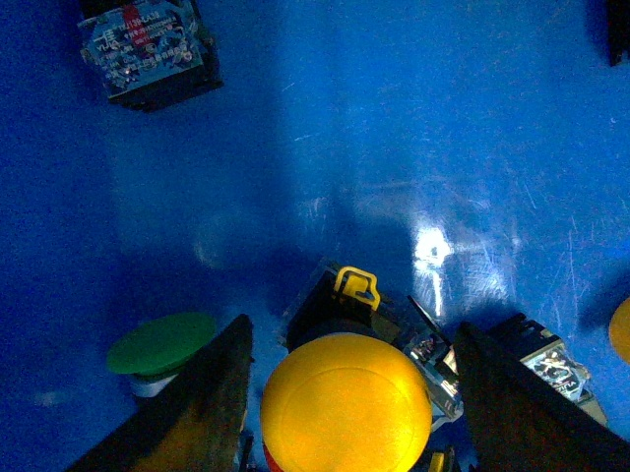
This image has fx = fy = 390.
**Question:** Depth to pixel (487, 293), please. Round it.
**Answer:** The depth at pixel (487, 293) is 15 centimeters.

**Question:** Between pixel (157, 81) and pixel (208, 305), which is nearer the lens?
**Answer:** Comparing pixel (208, 305) with pixel (157, 81), the nearer to the camera is pixel (157, 81).

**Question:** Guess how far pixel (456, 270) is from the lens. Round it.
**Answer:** Pixel (456, 270) appears at a camera distance of 15 centimeters.

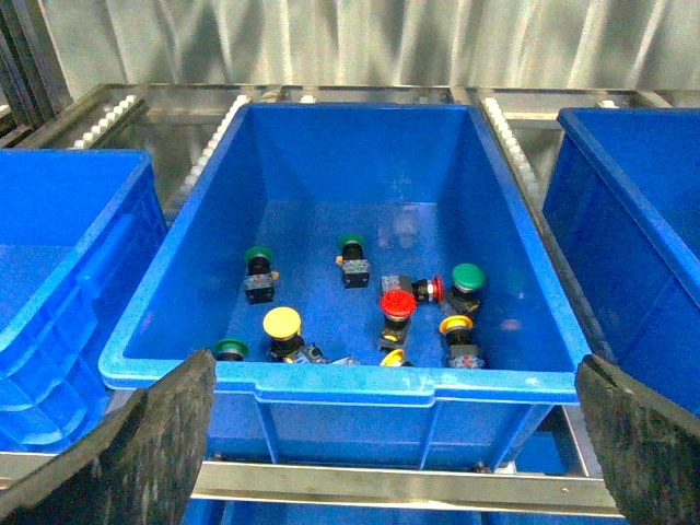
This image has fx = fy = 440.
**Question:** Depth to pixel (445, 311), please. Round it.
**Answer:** The depth at pixel (445, 311) is 58 centimeters.

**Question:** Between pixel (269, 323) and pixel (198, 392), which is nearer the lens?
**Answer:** Comparing pixel (198, 392) with pixel (269, 323), the nearer to the camera is pixel (198, 392).

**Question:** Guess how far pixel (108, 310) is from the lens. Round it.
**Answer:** Pixel (108, 310) appears at a camera distance of 45 centimeters.

